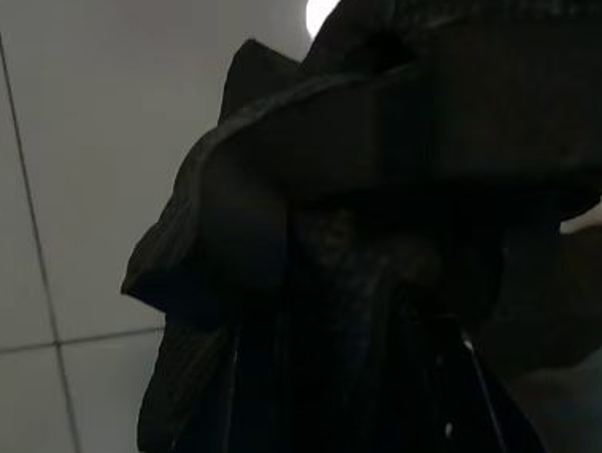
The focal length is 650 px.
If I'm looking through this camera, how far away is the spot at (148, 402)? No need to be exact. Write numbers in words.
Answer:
Fourteen centimetres
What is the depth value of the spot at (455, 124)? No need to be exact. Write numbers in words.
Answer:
Eight centimetres
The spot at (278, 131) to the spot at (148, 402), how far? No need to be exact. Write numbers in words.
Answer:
Eight centimetres
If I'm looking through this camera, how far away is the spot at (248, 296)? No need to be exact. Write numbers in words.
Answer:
Nine centimetres
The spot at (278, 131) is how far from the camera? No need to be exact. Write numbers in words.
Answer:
Eight centimetres
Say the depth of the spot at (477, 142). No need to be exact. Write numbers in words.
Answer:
Eight centimetres
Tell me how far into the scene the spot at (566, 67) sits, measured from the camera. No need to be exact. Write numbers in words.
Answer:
Eight centimetres
